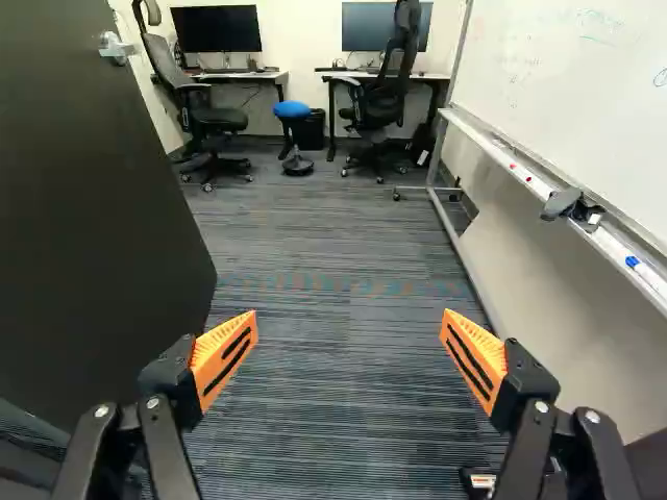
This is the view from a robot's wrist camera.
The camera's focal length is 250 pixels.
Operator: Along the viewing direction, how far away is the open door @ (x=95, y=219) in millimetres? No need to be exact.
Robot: About 544 mm
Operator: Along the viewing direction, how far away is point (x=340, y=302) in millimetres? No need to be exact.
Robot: About 1263 mm
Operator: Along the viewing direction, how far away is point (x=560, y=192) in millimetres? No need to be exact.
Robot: About 650 mm
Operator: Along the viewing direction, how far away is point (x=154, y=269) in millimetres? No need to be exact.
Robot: About 772 mm
